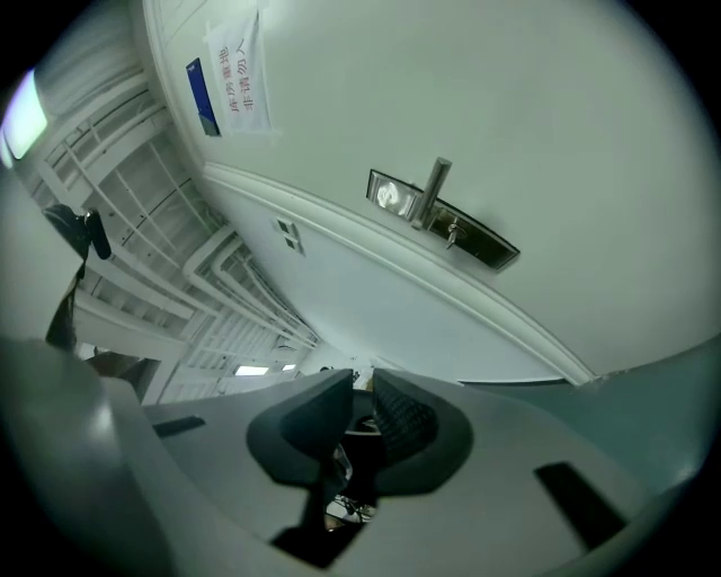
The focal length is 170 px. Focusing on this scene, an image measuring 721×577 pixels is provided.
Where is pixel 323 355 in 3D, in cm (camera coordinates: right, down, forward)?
(-91.3, 156.7, 372.9)

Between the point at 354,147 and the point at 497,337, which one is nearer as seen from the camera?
the point at 354,147

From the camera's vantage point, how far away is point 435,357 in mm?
1049

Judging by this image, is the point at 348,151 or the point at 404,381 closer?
the point at 404,381

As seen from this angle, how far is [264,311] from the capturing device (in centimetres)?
210.4

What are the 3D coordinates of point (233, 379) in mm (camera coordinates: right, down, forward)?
(-2097, 1479, 2164)

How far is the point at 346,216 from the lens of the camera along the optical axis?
43.6 centimetres

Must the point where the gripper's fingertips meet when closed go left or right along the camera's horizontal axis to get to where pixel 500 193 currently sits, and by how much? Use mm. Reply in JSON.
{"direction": "right", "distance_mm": 226}

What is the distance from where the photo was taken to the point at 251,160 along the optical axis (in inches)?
15.97

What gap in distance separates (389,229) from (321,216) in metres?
0.205

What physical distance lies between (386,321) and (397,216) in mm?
684

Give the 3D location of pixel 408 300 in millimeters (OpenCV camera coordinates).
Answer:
(168, 47, 624)

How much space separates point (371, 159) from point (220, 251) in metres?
1.390

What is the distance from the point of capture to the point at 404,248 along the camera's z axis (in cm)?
41.9

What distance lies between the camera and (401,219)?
35.6 centimetres

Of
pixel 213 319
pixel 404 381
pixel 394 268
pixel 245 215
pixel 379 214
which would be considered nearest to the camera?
pixel 404 381

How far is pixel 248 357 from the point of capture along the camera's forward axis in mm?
2471

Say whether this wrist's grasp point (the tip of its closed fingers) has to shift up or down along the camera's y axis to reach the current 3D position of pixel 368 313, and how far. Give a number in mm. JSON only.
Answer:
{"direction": "down", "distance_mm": 101}

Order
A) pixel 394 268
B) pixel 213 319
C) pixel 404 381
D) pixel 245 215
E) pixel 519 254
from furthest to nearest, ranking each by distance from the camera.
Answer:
pixel 213 319, pixel 245 215, pixel 394 268, pixel 519 254, pixel 404 381

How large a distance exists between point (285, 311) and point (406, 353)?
6.506ft

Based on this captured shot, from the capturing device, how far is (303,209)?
0.475 m

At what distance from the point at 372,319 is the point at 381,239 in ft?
2.296

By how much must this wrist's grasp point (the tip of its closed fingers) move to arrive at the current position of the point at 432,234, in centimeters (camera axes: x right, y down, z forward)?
(15.6, -16.8, 24.0)

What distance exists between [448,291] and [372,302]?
438 mm

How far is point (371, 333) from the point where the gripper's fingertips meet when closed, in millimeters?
1275

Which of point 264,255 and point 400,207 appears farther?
point 264,255

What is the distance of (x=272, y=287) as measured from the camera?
2.183 meters
